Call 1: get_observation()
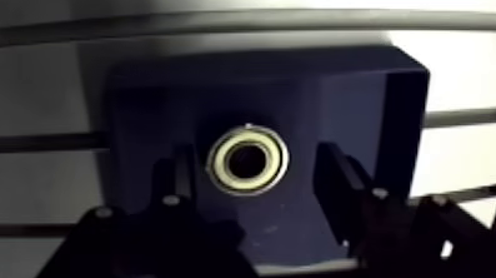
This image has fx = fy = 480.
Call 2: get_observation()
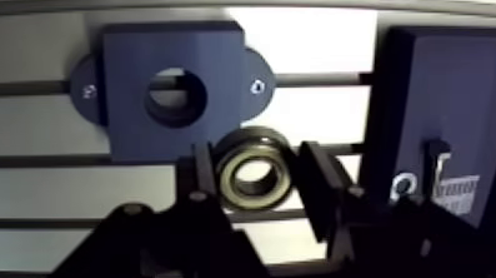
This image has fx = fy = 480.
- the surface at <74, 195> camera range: 299 mm
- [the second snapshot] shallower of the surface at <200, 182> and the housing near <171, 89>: The surface at <200, 182>
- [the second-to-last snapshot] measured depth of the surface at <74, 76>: 185 mm
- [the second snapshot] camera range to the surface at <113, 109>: 252 mm
